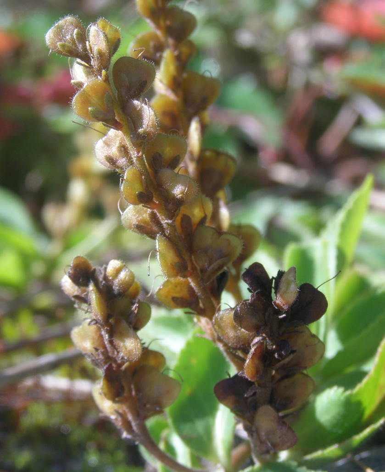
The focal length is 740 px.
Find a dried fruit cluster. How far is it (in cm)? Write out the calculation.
Position in the image: (157, 156)
Edge pixels: (102, 19), (213, 313)
Apparent size = sqrt((213 - 102)**2 + (313 - 19)**2) = 314 px
Real size ~ 2.5 cm
Distance from the camera = focal length * real size / apparent size = 740 * 2.5 / 314 = 5.9 cm
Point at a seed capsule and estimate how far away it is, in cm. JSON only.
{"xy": [68, 38], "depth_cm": 5.6}
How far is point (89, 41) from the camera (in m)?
0.056
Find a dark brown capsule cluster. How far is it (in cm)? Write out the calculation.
Position in the image: (270, 354)
Edge pixels: (262, 453), (279, 271)
Apparent size = sqrt((279 - 262)**2 + (453 - 271)**2) = 183 px
Real size ~ 1.5 cm
Distance from the camera = focal length * real size / apparent size = 740 * 1.5 / 183 = 6.1 cm
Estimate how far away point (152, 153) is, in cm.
5.7
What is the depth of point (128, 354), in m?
0.058
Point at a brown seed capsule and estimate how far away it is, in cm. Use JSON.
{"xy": [214, 250], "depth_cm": 5.8}
